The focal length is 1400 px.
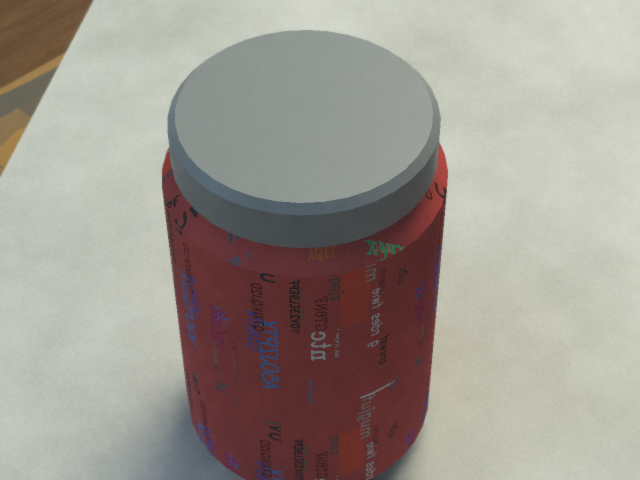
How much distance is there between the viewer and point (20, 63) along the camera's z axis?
86.61 inches

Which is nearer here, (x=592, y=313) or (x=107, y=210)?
(x=592, y=313)

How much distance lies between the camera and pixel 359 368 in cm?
36.2

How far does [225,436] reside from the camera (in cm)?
39.3

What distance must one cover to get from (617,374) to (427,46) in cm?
16.8

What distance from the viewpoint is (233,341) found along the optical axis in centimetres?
35.7

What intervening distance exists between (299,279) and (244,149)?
3.3 cm

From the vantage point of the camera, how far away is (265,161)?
1.081 ft

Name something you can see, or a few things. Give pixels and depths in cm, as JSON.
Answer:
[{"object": "jar", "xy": [306, 252], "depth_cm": 33.1}]

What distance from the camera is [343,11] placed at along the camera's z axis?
1.836 feet

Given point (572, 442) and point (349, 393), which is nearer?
point (349, 393)

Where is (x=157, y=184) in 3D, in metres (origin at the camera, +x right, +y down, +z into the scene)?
(-0.057, -0.019, 0.493)

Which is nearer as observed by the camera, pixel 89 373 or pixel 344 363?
pixel 344 363

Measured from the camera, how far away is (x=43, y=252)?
1.546 feet

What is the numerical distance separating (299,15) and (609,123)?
0.131 m

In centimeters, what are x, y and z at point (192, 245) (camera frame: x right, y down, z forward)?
(-3.1, 0.1, 34.2)

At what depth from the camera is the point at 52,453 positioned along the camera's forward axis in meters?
0.416

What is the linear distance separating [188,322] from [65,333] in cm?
8.9
